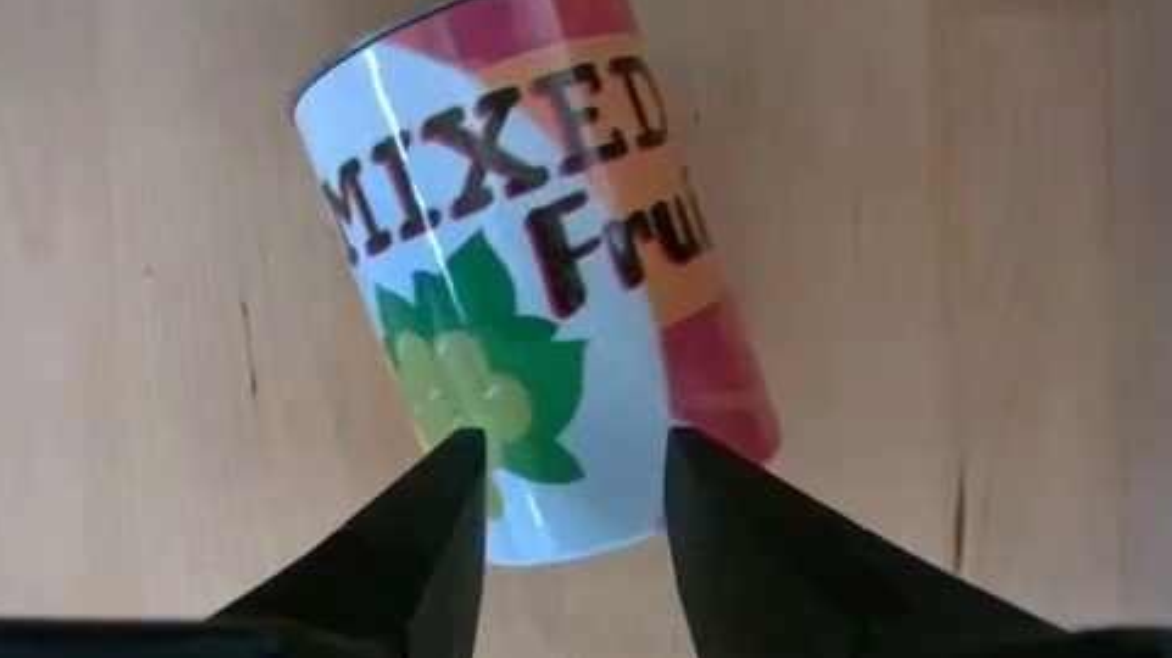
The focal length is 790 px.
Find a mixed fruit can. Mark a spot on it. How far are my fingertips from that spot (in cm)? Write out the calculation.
Where the fingertips would meet: at (572, 458), depth ≈ 11.0 cm
Mixed fruit can: at (529, 286), depth ≈ 11.7 cm
Ahead = object depth - fingertip depth = 11.7 - 11.0 = 0.7 cm
Right of the fingertips ≈ -0.6 cm
Down from the fingertips ≈ -2.4 cm
Distance = √(ahead² + right² + down²) = √(0.7² + (-0.6)² + (-2.4)²) = 2.6 cm
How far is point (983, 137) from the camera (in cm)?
19.1
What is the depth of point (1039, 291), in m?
0.194
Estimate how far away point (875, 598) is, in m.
0.062
